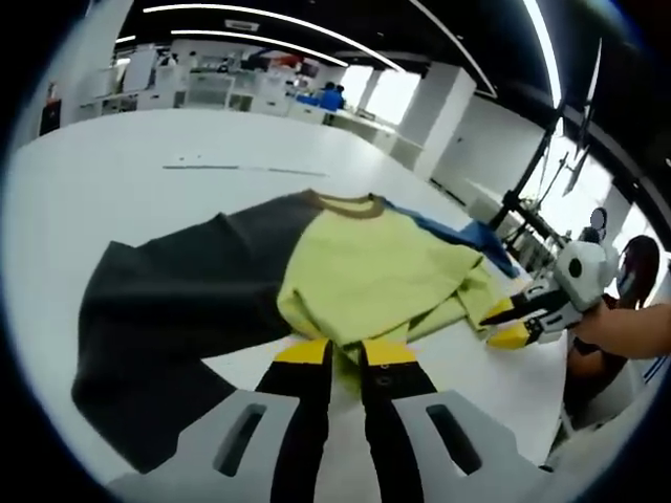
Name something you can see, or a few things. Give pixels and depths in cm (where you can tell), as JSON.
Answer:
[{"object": "garment", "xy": [356, 268], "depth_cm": 21.6}, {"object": "white desk", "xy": [126, 189]}]

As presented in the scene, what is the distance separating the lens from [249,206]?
234 millimetres

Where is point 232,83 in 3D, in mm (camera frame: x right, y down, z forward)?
(-968, -1422, 1338)

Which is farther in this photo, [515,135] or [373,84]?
[373,84]

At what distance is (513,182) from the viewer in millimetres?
3201

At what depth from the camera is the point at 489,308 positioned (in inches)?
9.56

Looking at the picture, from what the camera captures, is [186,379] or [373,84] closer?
[186,379]

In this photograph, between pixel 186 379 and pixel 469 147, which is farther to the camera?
pixel 469 147

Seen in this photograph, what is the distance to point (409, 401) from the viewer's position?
0.059 m

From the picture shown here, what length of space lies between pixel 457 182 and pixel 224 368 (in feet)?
16.255

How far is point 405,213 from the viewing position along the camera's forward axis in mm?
371

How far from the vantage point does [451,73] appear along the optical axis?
2.690 m

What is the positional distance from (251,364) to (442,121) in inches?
172.14

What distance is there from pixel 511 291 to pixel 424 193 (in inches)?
13.28

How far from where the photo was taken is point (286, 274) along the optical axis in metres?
0.177

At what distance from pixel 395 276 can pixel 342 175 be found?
26.4 centimetres

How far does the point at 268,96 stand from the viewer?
5.489ft

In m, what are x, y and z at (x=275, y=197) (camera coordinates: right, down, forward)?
(-0.088, -0.065, 0.270)
